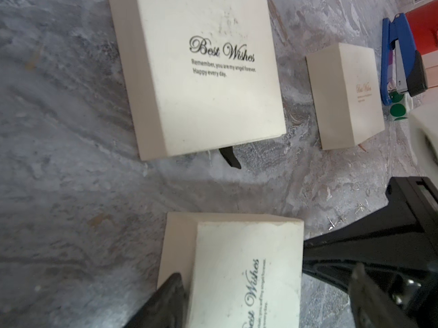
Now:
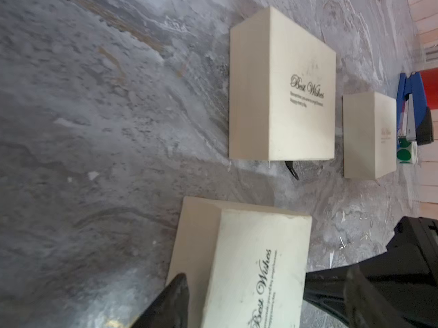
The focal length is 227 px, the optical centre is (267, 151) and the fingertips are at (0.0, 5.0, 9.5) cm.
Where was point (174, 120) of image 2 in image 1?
[36, 129]
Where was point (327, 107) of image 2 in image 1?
[263, 72]
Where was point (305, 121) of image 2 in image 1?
[228, 95]
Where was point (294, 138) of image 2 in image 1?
[210, 120]
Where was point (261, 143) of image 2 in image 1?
[157, 135]
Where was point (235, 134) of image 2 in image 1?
[138, 129]
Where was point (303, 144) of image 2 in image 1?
[229, 125]
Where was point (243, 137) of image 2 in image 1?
[144, 132]
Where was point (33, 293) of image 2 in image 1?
out of view
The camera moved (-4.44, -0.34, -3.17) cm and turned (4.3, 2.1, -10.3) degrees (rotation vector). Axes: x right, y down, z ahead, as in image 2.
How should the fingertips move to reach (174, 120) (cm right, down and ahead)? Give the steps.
Match in image 1: (36, 129)
Lens distortion: small
With the camera's turn undone = (36, 129) rotated by (-4.3, -2.1, 10.3) degrees = (28, 103)
Disparity in x = 28 − 174 = -146 px
Pixels from centre = 28 − 267 = -239 px
Depth = (focal length × move right − pixels from centre × move ahead) ÷ disparity = (227 × (-4.44) − (-239) × (-3.17)) ÷ (-146) = (-1007.88 − 757.63) ÷ (-146) = -1765.51 ÷ (-146) = 12.1 cm
Right of the camera ≈ -4.9 cm
Down from the camera ≈ -1.5 cm
From the fingertips = (right, down, depth) − fingertips = (-4.9, -1.5, 12.1) − (0.0, 5.0, 9.5) = (-4.9, -6.5, 2.6) cm
Would the fingertips close on that exact spot? no
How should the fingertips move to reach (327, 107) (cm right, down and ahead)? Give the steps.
Match in image 1: (263, 72)
Lens distortion: small
With the camera's turn undone = (263, 72) rotated by (-4.3, -2.1, 10.3) degrees = (267, 90)
Disparity in x = 267 − 327 = -60 px
Pixels from centre = 267 − 267 = 0 px
Depth = (focal length × move right − pixels from centre × move ahead) ÷ disparity = (227 × (-4.44) − 0 × (-3.17)) ÷ (-60) = (-1007.88 − 0) ÷ (-60) = -1007.88 ÷ (-60) = 16.8 cm
Right of the camera ≈ 4.5 cm
Down from the camera ≈ -3.0 cm
From the fingertips = (right, down, depth) − fingertips = (4.5, -3.0, 16.8) − (0.0, 5.0, 9.5) = (4.5, -8.0, 7.3) cm
Would the fingertips close on that exact spot? no
